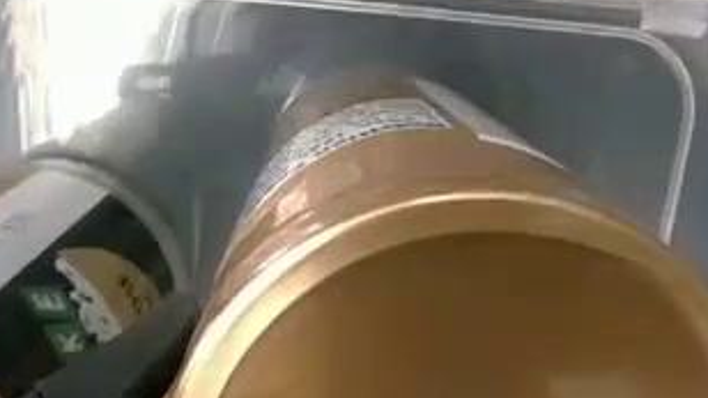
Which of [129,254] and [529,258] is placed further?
[129,254]

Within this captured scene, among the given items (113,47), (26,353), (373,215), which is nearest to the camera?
(373,215)

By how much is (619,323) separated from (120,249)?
92 mm

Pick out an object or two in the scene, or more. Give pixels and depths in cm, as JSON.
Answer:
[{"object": "tan-lidded jar", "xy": [463, 385], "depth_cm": 7.5}]

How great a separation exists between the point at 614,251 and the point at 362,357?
0.026m

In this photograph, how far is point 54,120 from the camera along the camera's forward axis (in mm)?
169

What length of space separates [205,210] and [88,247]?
5.4 cm

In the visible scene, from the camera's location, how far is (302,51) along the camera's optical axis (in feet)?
0.554

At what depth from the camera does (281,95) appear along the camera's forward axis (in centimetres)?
17.1

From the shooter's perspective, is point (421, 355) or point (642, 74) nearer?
point (421, 355)

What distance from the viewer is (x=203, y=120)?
6.76 inches

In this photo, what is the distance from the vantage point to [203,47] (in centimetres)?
16.7

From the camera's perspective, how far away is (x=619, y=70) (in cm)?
17.6

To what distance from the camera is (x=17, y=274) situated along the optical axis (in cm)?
10.5

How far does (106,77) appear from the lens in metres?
0.167

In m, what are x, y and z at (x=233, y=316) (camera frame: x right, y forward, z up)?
(-0.011, 0.066, -0.010)

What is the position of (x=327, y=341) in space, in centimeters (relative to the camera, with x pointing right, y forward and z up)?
(-0.2, 6.8, -1.3)
